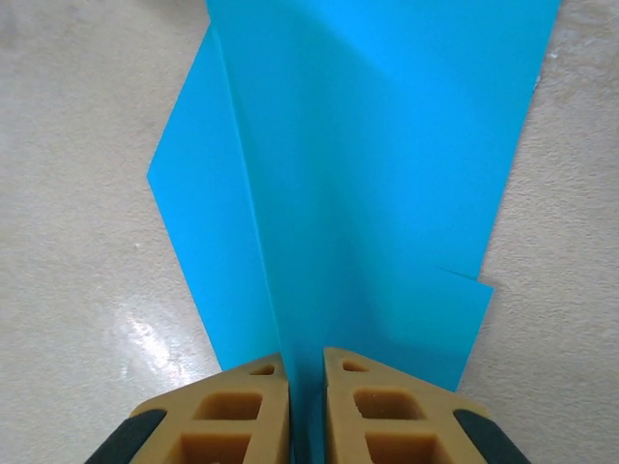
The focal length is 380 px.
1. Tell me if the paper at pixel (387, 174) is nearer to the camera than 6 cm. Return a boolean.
false
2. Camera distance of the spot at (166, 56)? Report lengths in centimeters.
12.4 cm
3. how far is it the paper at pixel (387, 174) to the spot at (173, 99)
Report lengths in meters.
0.072 m
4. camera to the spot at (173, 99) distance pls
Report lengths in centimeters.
12.1 cm
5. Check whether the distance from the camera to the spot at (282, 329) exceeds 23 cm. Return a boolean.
false
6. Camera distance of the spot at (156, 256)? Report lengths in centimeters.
11.3 cm
